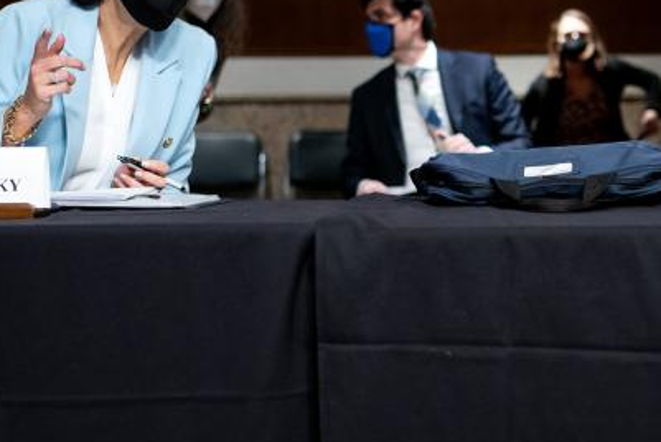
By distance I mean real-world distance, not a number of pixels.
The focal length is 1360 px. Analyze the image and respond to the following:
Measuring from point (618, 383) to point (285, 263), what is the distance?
0.46m

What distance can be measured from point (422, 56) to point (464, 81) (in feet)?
0.57

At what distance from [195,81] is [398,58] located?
2109 millimetres

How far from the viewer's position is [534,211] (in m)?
1.97

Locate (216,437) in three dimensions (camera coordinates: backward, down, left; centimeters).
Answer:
(-183, 28, 15)

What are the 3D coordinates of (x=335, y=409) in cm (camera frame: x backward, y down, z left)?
(-179, 24, -1)

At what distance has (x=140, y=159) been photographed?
9.00 feet

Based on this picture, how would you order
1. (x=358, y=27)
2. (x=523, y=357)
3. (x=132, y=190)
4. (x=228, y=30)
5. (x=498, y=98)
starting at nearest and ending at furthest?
(x=523, y=357), (x=132, y=190), (x=228, y=30), (x=498, y=98), (x=358, y=27)

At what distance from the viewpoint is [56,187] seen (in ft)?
9.02

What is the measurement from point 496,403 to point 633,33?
6718 millimetres

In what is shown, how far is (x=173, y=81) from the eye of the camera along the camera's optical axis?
2.82 m

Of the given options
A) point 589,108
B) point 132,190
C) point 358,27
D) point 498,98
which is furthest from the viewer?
point 358,27

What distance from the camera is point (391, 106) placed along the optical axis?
482 cm

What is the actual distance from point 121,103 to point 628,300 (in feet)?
4.43

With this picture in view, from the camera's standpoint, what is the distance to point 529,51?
8.20m

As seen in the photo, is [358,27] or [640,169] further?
[358,27]

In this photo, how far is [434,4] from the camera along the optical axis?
325 inches

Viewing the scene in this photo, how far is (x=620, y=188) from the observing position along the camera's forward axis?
2.06 m

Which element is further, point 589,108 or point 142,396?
point 589,108

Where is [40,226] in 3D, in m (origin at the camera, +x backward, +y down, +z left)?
(-1.86, 0.01, 0.38)

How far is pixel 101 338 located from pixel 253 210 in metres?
0.35

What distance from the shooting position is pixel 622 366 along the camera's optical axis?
1.76 metres

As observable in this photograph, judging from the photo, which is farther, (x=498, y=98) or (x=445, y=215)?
(x=498, y=98)
